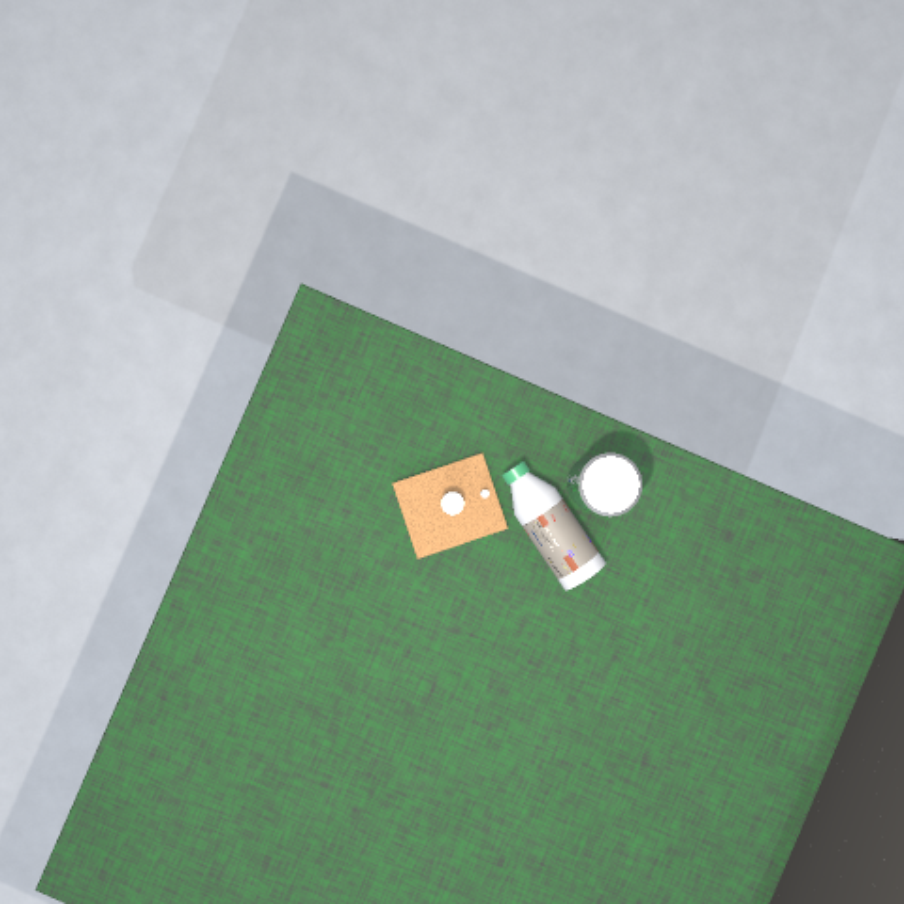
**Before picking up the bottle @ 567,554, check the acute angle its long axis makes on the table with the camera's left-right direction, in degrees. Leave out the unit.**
56

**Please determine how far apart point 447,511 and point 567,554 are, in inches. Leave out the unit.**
6

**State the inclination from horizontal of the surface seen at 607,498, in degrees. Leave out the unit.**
0

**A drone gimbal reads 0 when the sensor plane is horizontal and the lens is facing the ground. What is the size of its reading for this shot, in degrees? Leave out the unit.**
1

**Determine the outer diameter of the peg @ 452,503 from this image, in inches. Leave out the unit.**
1

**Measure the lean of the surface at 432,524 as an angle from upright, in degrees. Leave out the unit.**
90

